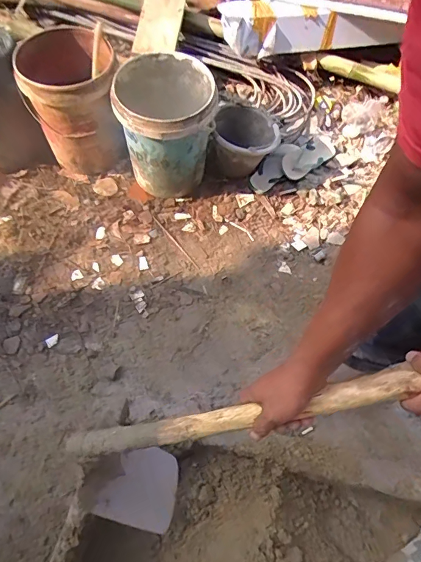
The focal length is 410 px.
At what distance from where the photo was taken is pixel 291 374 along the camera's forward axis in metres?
0.52

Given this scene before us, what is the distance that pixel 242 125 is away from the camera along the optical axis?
60.29 inches

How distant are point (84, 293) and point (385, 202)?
1046 mm

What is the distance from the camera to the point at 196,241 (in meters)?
1.39

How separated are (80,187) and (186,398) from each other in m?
0.83

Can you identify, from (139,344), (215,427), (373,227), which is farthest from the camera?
(139,344)

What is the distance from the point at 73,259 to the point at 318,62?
4.334 ft

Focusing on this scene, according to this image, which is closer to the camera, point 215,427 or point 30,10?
point 215,427

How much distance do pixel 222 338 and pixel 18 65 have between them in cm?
107.7

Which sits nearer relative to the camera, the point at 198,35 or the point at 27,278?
the point at 27,278

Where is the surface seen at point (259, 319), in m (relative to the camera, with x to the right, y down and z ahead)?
(0.154, 0.121, 1.282)

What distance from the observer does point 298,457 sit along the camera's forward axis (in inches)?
37.25

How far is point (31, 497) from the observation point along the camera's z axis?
3.253 ft

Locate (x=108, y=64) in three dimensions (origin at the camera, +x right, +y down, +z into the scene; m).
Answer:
(-0.312, -0.662, 1.283)

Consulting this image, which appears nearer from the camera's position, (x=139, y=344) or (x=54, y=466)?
(x=54, y=466)

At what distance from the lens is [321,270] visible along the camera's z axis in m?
1.38

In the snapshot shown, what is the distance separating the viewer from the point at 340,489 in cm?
100.2

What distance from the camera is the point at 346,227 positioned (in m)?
1.46

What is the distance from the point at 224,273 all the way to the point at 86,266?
442mm

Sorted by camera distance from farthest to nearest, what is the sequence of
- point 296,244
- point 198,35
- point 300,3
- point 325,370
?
point 198,35 → point 300,3 → point 296,244 → point 325,370

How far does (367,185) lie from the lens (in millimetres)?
1589

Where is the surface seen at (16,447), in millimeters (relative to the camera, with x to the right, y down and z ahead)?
(-507, 435, 1058)

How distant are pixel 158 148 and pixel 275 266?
527 mm
